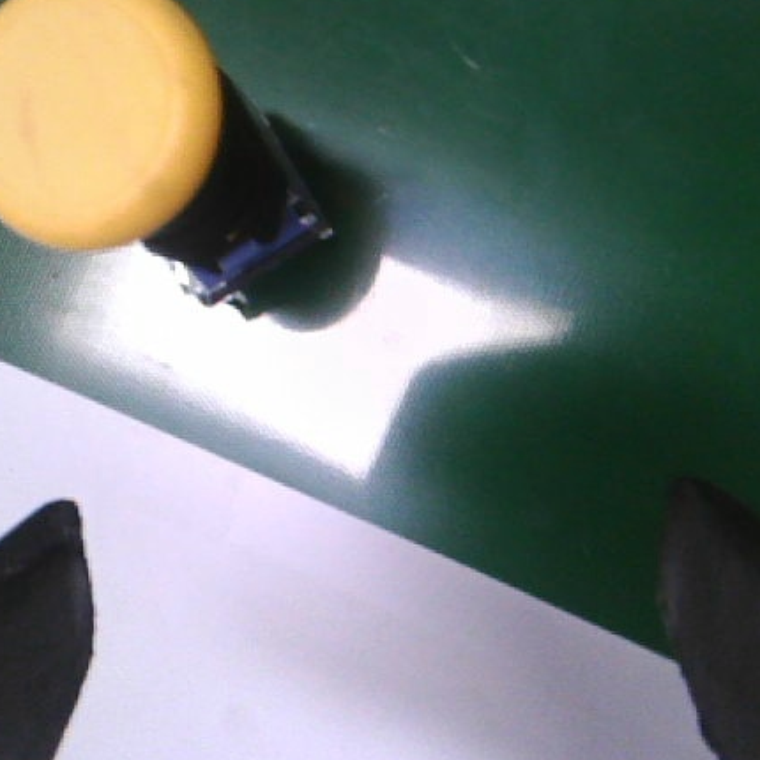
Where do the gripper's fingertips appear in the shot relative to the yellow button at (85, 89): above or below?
The gripper's fingertips appear below the yellow button at (85, 89) in the shot.
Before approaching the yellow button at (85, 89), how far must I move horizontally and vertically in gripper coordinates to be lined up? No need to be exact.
The in-plane displacement from the gripper axis to the yellow button at (85, 89) amounts to 4 cm to the left and 6 cm up.
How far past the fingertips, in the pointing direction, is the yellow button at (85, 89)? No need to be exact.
Roughly 1 cm.
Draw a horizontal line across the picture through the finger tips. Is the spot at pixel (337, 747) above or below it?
In the picture, the spot at pixel (337, 747) is below the finger tips.
